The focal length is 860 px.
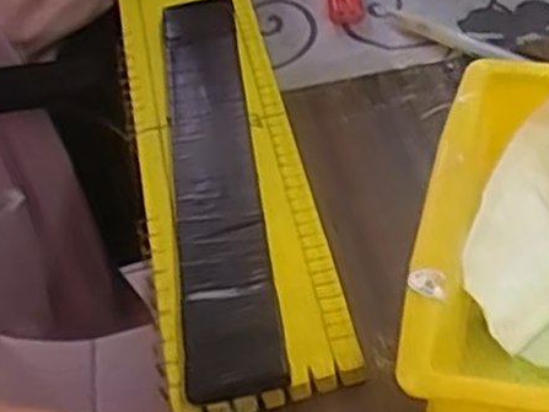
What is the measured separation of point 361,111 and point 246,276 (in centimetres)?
14.5

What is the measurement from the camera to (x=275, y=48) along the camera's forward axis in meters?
0.547

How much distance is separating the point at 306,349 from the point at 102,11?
41.2cm

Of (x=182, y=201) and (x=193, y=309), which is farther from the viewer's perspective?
(x=182, y=201)

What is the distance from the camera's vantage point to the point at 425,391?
279 millimetres

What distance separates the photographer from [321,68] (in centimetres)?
52.0

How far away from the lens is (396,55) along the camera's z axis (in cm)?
51.5

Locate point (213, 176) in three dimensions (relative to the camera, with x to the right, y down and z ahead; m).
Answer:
(-0.029, -0.014, 0.435)

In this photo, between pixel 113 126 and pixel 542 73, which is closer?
pixel 542 73

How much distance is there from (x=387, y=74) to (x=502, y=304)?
20.0 cm

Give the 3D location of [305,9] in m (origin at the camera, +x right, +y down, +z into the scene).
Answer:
(0.021, -0.126, 0.561)

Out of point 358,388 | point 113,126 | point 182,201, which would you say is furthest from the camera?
point 113,126

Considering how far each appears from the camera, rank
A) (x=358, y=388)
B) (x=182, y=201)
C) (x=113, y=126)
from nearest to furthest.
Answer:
(x=358, y=388) → (x=182, y=201) → (x=113, y=126)

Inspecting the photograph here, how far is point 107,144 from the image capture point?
69.2 centimetres

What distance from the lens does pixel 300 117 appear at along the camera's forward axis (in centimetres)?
50.2

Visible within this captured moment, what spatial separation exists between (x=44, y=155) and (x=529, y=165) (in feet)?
1.407

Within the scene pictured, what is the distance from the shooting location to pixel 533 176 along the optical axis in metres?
0.366

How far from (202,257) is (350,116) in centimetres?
13.8

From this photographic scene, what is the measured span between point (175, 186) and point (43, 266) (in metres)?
0.364

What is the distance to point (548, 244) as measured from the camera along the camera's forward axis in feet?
1.183

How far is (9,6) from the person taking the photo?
0.658 meters

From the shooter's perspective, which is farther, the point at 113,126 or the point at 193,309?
the point at 113,126

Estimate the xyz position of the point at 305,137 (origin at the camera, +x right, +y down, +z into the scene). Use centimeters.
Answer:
(1.8, -3.9, 49.2)
